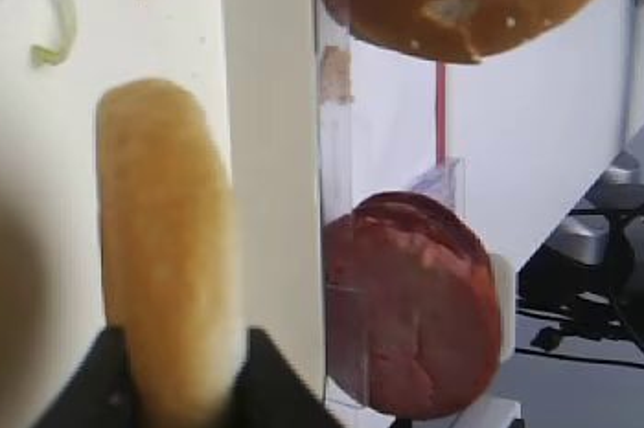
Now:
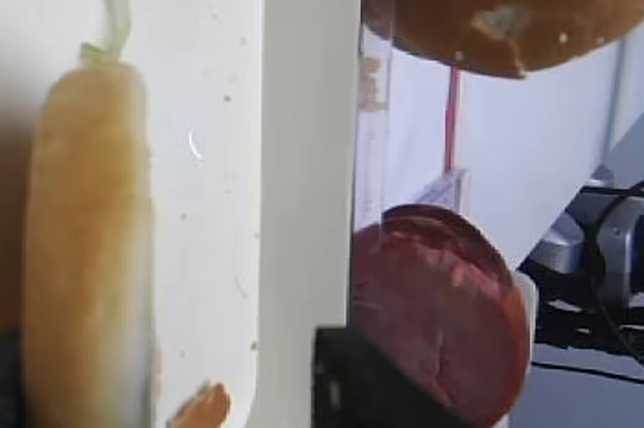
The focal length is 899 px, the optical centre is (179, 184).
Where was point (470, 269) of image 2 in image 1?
[439, 250]
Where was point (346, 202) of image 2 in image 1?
[313, 191]
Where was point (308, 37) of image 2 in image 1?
[265, 34]
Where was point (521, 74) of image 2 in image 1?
[475, 59]
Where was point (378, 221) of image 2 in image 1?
[353, 208]
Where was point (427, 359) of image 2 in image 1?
[405, 340]
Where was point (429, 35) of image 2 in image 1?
[384, 26]
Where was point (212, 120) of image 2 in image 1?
hidden
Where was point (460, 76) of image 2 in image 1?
[446, 69]
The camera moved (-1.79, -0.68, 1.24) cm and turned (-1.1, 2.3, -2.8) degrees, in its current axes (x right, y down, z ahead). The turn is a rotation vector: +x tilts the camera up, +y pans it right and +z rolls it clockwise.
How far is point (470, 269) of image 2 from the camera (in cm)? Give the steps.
Match in image 1: (439, 250)
Lens distortion: small
Without the rotation = (439, 250) rotated by (1.1, -2.3, 2.8) degrees = (397, 244)
Shift in x = 397 - 470 = -73 px
Pixels from centre = 397 - 179 = 218 px
Depth = (focal length × move right - pixels from centre × move ahead) / shift = (899 × (-1.79) - 218 × 1.24) / (-73) = (-1609.21 - 270.32) / (-73) = -1879.53 / (-73) = 25.7 cm
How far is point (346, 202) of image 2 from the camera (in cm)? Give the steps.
Match in image 1: (313, 191)
Lens distortion: small
Without the rotation = (313, 191) rotated by (1.1, -2.3, 2.8) degrees = (276, 179)
Shift in x = 276 - 346 = -70 px
Pixels from centre = 276 - 179 = 97 px
Depth = (focal length × move right - pixels from centre × move ahead) / shift = (899 × (-1.79) - 97 × 1.24) / (-70) = (-1609.21 - 120.28) / (-70) = -1729.49 / (-70) = 24.7 cm
